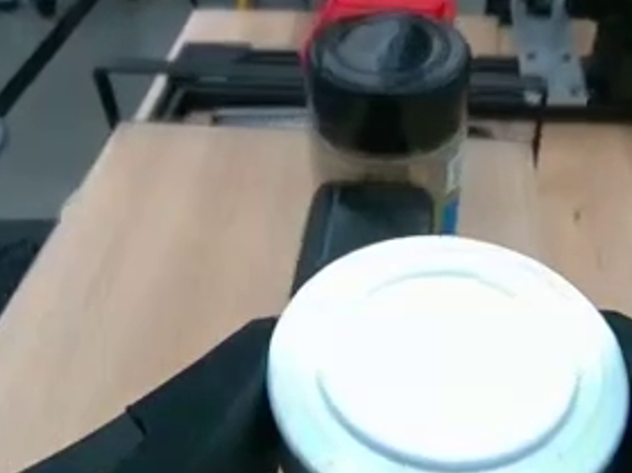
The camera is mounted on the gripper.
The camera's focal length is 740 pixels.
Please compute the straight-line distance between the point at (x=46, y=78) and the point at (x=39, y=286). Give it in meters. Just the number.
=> 2.116
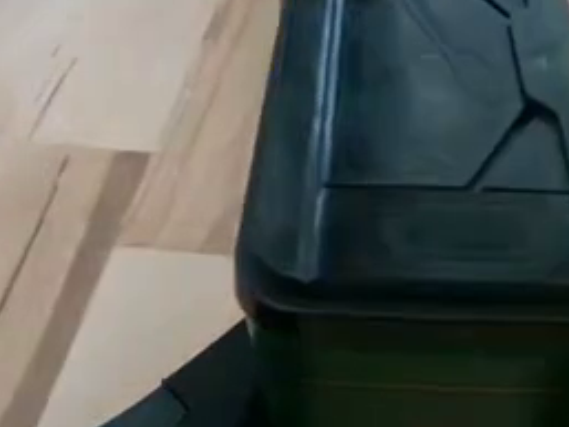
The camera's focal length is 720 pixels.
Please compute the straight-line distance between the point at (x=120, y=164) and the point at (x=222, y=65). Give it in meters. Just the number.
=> 0.046
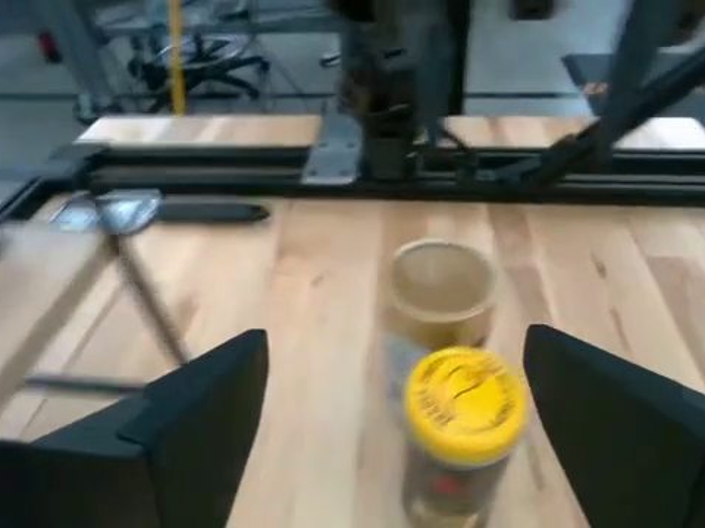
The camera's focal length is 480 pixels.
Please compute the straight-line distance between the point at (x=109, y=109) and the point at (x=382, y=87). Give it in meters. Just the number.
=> 2.463
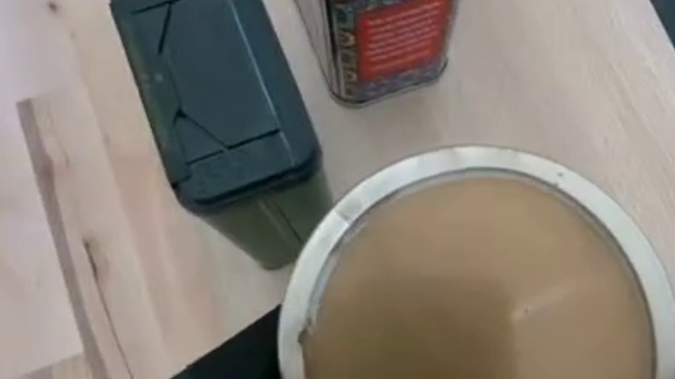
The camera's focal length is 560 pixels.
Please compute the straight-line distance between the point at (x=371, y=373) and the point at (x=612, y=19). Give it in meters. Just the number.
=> 0.199
